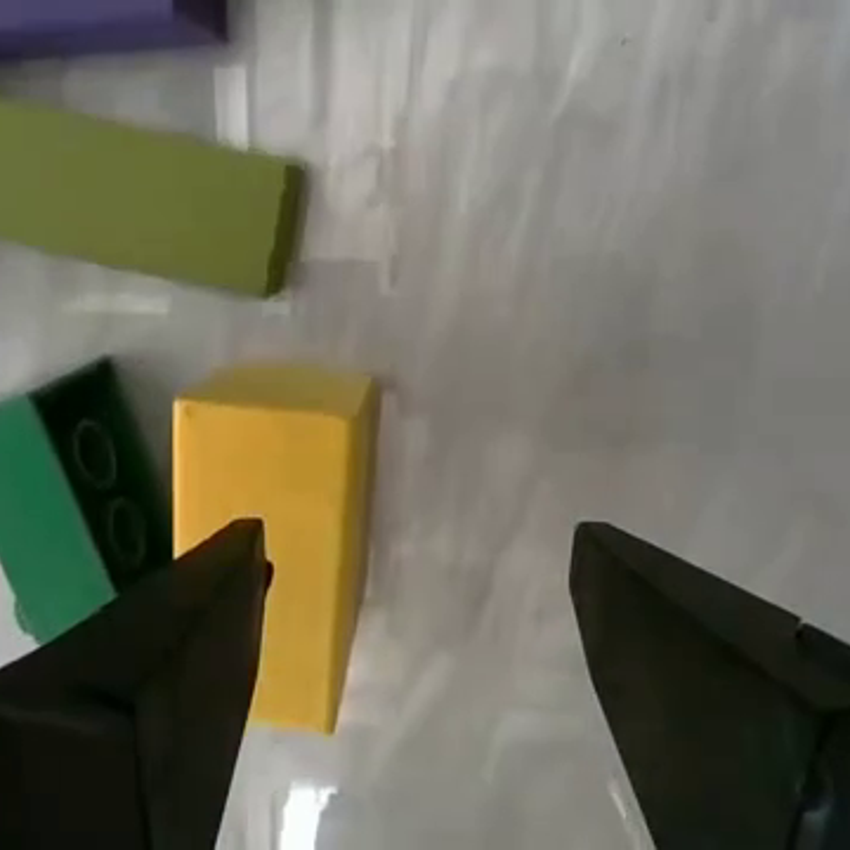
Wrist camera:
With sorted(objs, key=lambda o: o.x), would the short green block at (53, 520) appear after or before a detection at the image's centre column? before
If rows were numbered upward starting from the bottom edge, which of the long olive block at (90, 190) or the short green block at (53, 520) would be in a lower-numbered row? the short green block
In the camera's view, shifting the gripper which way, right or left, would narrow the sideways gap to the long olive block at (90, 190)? left
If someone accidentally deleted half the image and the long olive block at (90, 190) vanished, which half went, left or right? left
